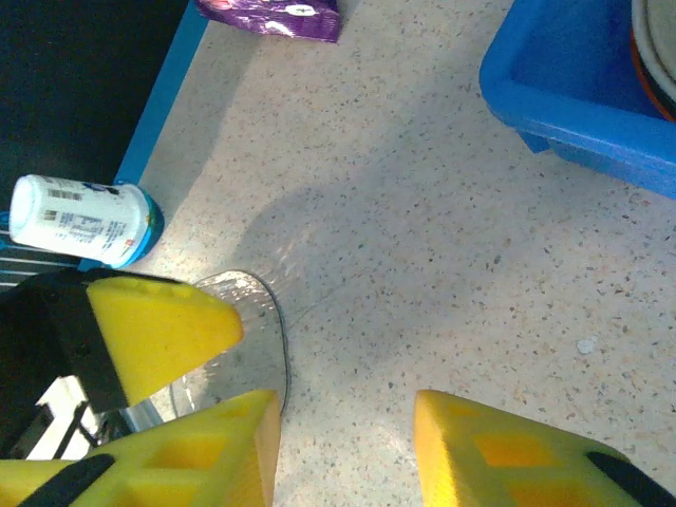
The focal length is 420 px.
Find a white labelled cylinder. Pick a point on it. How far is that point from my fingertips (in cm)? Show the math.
Where the fingertips would meet: pixel (345, 411), depth ≈ 9.3 cm
White labelled cylinder: pixel (80, 222), depth ≈ 38.0 cm
Ahead = object depth - fingertip depth = 38.0 - 9.3 = 28.7 cm
Right of the fingertips ≈ -24.1 cm
Down from the fingertips ≈ -6.7 cm
Total distance = √(ahead² + right² + down²) = √(28.7² + (-24.1)² + (-6.7)²) = 38.1 cm
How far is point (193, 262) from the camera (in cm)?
40.3
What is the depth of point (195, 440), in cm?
7.1
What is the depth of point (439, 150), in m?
0.27
